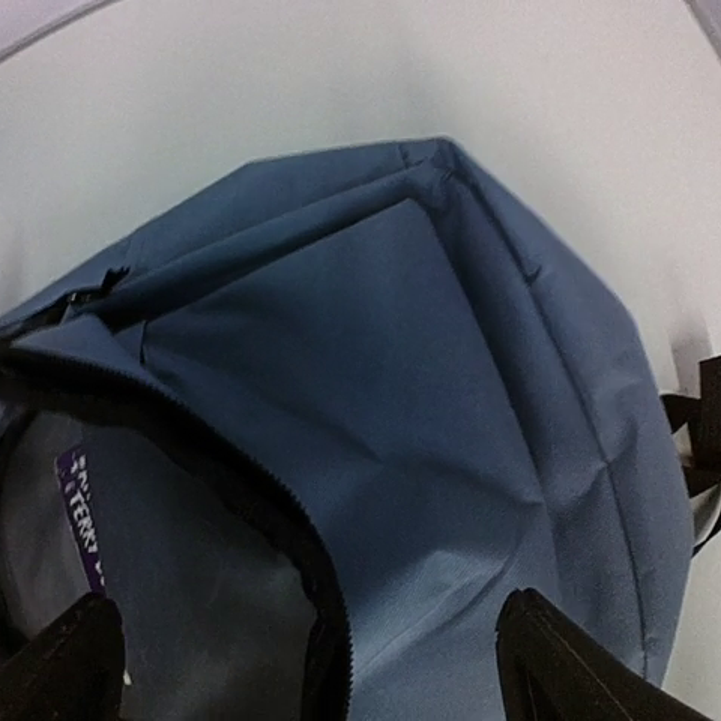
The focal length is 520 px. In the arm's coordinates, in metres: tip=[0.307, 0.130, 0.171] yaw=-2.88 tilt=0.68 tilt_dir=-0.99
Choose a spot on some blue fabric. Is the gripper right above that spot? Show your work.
Blue fabric: at (361, 311)
Where the gripper would land: (401, 515)
Offset right in the image ≈ -0.009 m
Offset up in the image ≈ 0.091 m
Image right, in the arm's axes = (cos(yaw), sin(yaw)) = (cos(-2.88), sin(-2.88)) = (-0.966, -0.259)
Image up, in the arm's axes = (-sin(yaw), cos(yaw)) = (0.259, -0.966)
Move = offset right · image right + offset up · image up = -0.009 · (-0.966, -0.259) + 0.091 · (0.259, -0.966) = (0.032, -0.086) m
Goal = tip + move = (0.307, 0.130) + (0.032, -0.086) = (0.339, 0.044) m
Length of the move = √(0.032² + (-0.086)²) = 0.092 m
Lined up (within 0.02 m)? 0.092 ≥ 0.02, so no
